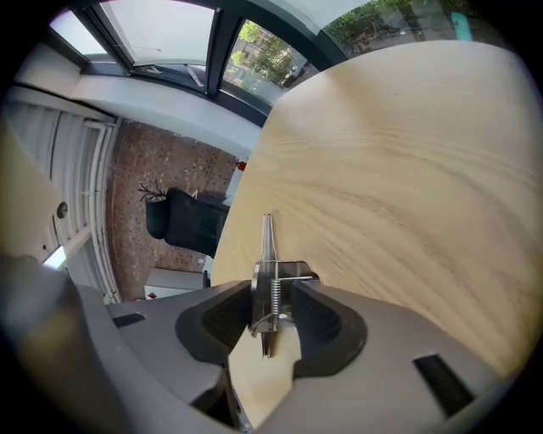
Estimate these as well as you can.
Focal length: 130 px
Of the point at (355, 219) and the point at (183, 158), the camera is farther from the point at (183, 158).
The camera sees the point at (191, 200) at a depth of 723mm.
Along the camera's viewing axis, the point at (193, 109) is 803mm out.
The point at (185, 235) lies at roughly 847mm from the camera.
